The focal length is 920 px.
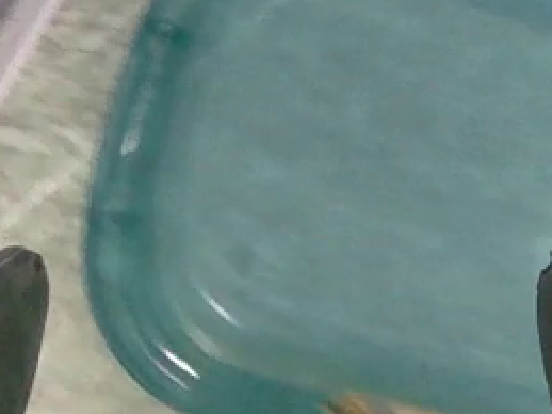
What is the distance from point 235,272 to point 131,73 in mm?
109

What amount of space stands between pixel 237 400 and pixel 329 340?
51 millimetres

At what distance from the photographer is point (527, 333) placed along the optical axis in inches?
17.86

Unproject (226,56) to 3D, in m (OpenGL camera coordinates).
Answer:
(-0.024, 0.075, -0.458)

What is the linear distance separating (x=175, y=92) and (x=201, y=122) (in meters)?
0.019

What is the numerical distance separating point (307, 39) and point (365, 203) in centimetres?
9.0

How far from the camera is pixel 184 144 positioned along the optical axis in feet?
1.461

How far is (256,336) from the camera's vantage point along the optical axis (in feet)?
1.415

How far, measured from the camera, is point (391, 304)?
0.445m

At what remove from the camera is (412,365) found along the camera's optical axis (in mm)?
440

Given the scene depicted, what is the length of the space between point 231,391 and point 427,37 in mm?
208

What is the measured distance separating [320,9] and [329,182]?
9.2 cm

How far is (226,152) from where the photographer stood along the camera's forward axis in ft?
1.471

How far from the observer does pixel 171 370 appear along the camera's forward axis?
16.53 inches

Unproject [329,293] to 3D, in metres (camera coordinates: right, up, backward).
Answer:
(0.026, -0.041, -0.442)

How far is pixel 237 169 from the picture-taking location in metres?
0.447

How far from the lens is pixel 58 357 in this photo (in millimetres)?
415

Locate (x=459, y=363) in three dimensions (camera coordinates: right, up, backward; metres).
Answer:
(0.089, -0.075, -0.445)
